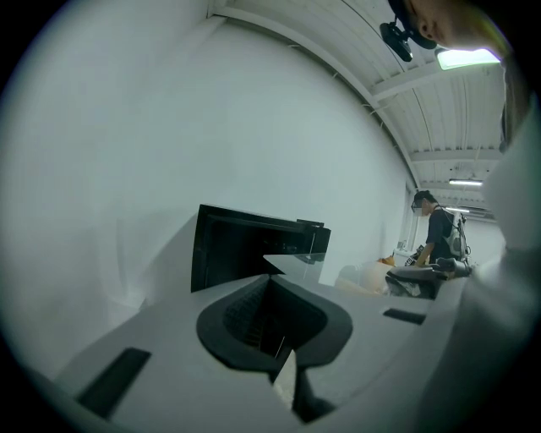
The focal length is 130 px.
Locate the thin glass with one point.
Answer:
(298, 262)

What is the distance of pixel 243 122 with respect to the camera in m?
0.678

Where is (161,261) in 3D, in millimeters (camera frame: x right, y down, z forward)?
(-632, 263, 574)

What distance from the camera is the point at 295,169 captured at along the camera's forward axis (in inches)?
33.54

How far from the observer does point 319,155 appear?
0.934 meters

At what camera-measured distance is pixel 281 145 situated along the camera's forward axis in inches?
31.36

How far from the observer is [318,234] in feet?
1.350

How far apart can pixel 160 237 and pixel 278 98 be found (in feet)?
3.978

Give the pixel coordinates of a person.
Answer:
(439, 235)

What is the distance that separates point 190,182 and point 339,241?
1257mm

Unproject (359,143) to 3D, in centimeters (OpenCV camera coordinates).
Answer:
(102.8, -84.6, 119.0)

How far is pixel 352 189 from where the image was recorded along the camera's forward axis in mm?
1140

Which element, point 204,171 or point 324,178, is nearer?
point 204,171

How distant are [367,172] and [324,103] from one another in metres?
0.910

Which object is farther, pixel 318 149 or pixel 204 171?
pixel 318 149

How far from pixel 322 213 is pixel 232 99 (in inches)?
41.06

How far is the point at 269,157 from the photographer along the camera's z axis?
2.520 feet

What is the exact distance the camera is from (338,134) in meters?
1.028

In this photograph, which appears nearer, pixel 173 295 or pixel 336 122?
pixel 173 295
